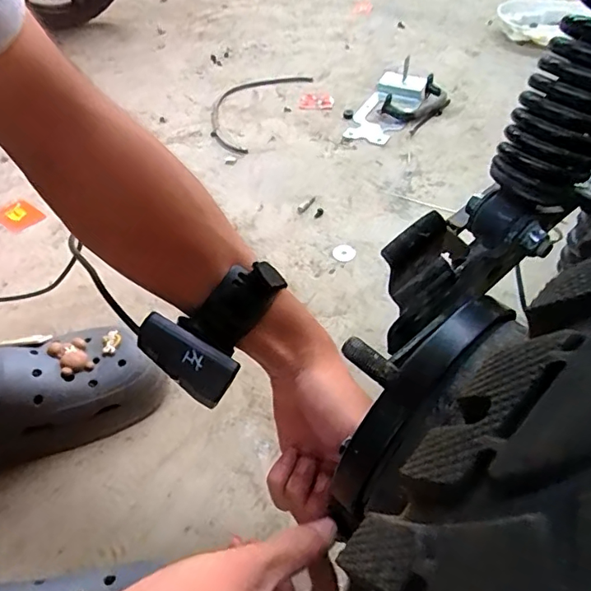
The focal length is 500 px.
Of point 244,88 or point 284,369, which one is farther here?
point 244,88

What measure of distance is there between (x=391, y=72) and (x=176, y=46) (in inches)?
21.03

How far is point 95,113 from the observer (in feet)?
0.99

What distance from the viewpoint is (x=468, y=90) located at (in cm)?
99.4

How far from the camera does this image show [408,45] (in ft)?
3.81

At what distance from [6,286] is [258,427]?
382mm

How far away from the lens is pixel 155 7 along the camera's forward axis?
1408mm

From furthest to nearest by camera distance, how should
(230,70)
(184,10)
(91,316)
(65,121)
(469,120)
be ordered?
(184,10) > (230,70) > (469,120) > (91,316) > (65,121)

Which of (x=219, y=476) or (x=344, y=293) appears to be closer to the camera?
(x=219, y=476)

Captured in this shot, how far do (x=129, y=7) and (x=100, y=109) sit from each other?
4.437ft

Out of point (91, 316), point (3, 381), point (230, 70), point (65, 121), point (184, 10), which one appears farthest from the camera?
point (184, 10)

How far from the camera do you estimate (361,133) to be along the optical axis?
0.89 m

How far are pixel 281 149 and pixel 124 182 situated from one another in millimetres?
581

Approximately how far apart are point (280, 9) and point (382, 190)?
868 mm

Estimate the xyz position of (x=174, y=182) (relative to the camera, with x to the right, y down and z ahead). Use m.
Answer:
(-0.078, -0.072, 0.321)

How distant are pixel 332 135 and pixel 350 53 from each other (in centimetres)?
40.1

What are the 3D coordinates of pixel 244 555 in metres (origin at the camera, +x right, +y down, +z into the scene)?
(-0.026, 0.135, 0.261)

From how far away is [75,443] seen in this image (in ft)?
1.53

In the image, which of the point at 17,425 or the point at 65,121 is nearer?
the point at 65,121

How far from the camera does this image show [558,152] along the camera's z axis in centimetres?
22.6

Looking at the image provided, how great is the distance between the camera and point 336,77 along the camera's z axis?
107.5cm

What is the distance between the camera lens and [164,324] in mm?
334

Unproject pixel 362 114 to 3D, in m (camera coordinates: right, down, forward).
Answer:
(0.128, -0.345, 0.946)
